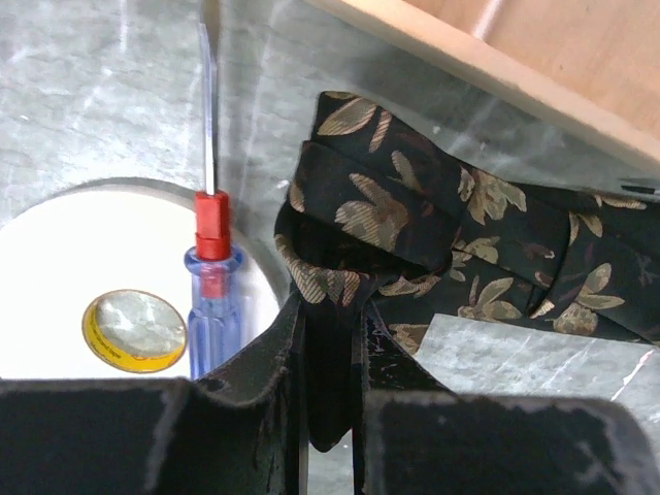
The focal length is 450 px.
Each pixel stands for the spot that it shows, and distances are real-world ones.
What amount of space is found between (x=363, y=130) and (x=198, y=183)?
7.8 centimetres

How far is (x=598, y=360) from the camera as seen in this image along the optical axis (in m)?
0.22

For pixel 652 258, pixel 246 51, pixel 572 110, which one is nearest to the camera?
pixel 572 110

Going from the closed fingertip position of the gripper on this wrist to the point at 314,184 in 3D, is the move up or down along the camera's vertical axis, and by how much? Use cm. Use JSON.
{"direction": "up", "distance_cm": 3.5}

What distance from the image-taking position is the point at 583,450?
3.0 centimetres

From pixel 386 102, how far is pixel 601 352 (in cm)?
16.5

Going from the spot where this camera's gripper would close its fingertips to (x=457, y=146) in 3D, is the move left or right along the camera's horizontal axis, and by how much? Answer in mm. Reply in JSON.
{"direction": "right", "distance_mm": 47}

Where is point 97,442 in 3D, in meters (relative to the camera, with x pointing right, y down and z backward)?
(-0.016, 0.014, -0.032)

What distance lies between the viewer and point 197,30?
0.15 meters

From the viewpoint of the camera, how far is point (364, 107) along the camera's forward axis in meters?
0.12

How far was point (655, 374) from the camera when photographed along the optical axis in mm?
222

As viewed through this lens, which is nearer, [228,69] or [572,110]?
[572,110]

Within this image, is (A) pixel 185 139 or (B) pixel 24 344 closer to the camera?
(A) pixel 185 139

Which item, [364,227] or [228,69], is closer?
[364,227]

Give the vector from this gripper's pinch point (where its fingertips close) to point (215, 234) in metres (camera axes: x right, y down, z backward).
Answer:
(-0.042, -0.023, -0.005)

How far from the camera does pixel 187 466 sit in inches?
1.25

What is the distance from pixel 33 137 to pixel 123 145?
0.03 m

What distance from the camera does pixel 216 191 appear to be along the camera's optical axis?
15.3 centimetres

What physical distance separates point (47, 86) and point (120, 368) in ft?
0.37

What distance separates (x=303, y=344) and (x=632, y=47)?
159 millimetres

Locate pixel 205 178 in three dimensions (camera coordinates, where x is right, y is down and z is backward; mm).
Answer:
(-41, -23, -151)

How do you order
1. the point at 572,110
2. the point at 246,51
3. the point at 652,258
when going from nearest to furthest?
1. the point at 572,110
2. the point at 246,51
3. the point at 652,258

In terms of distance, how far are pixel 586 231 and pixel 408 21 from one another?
4.70 inches

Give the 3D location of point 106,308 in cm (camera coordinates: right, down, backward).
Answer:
(-9.4, 2.6, -19.3)

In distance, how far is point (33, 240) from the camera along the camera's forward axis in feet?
0.56

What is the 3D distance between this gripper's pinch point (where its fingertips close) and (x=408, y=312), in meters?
0.04

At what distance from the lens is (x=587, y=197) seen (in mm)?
177
